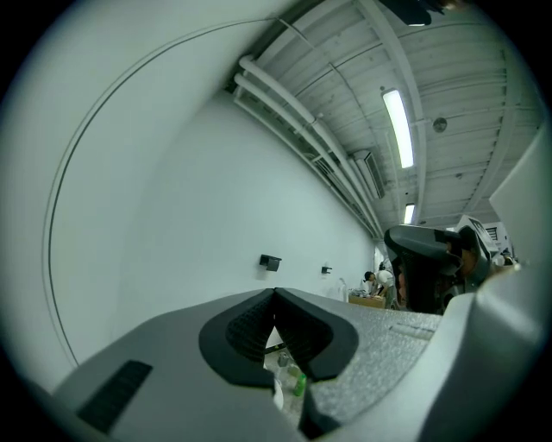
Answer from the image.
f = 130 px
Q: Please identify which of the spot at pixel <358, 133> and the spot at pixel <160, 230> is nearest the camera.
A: spot at pixel <160, 230>
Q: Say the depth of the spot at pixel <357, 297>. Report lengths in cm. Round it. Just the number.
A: 189
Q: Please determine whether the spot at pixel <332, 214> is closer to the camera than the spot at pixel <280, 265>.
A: no
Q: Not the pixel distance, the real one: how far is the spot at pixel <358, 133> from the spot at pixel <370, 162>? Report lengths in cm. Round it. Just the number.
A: 49
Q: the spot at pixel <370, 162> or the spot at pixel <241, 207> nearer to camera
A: spot at pixel <241, 207>
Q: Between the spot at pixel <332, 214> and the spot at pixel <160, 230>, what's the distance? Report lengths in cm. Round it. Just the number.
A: 236
